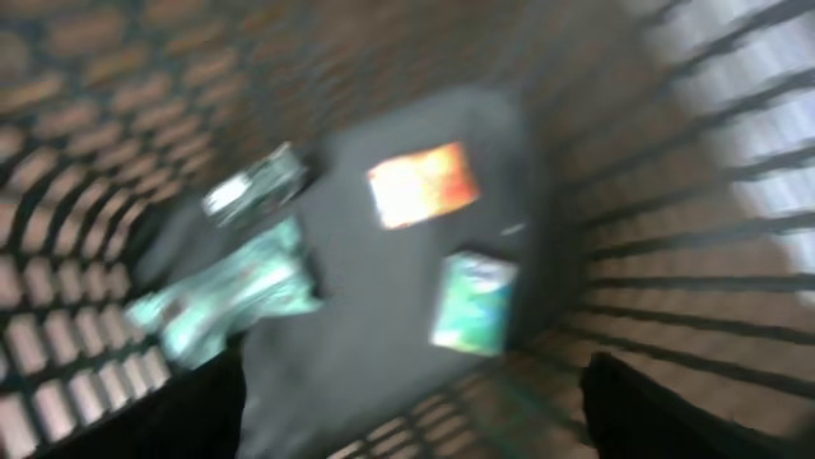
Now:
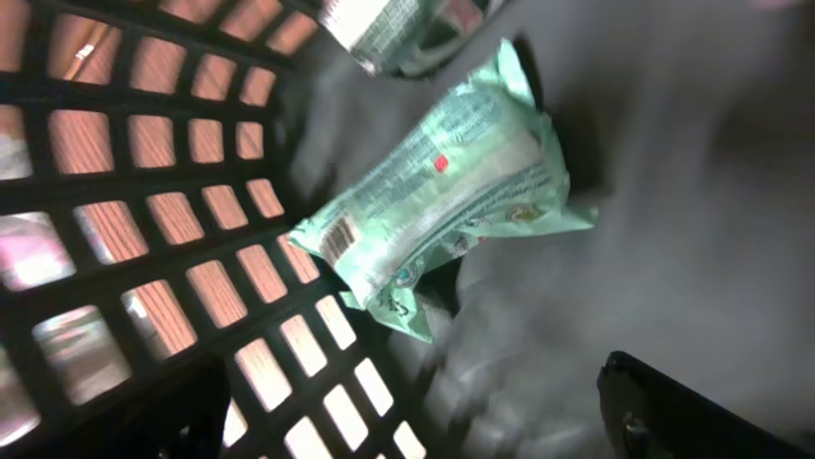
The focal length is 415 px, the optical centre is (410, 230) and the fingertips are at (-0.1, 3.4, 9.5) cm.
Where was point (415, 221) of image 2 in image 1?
[226, 302]
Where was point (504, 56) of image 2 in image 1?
[283, 228]
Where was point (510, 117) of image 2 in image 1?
[282, 256]
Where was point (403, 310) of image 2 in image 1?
[209, 352]
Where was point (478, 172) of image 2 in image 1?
[265, 279]
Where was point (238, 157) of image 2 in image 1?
[105, 254]
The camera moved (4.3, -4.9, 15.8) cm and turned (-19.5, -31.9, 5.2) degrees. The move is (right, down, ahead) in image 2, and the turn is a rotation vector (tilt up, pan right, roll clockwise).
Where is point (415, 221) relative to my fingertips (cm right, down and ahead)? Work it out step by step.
Match in image 1: (226, 302)
Lens distortion: small
Without the rotation = (226, 302) rotated by (19.5, 31.9, -5.2) degrees = (470, 161)
Parallax in y = 161 − 221 = -60 px
Pixels from centre = 161 − 230 = -69 px
Depth = (focal length × move down − pixels from centre × move ahead) / parallax = (415 × (-4.9) − (-69) × 15.8) / (-60) = (-2033.5 − (-1090.2)) / (-60) = -943.3 / (-60) = 15.7 cm
Right of the camera = (x − centre x) × depth / focal length = (415 − 410) × 15.7 / 415 = 0.2 cm
Down from the camera = (y − centre y) × depth / focal length = (221 − 230) × 15.7 / 415 = -0.3 cm
Offset = (right, down, depth) − fingertips = (0.2, -0.3, 15.7) − (-0.1, 3.4, 9.5) = (0.3, -3.7, 6.2) cm
Between the fingers? no
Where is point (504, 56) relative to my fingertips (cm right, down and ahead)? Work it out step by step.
Match in image 1: (283, 228)
Lens distortion: small, but the point shifts too little to triangulate reliably
Depth ≈ 16.0 cm
Right of the camera = (x − centre x) × depth / focal length = (504 − 410) × 16.0 / 415 = 3.6 cm
Down from the camera = (y − centre y) × depth / focal length = (56 − 230) × 16.0 / 415 = -6.7 cm
Offset = (right, down, depth) − fingertips = (3.6, -6.7, 16.0) − (-0.1, 3.4, 9.5) = (3.7, -10.1, 6.5) cm
Between the fingers? no
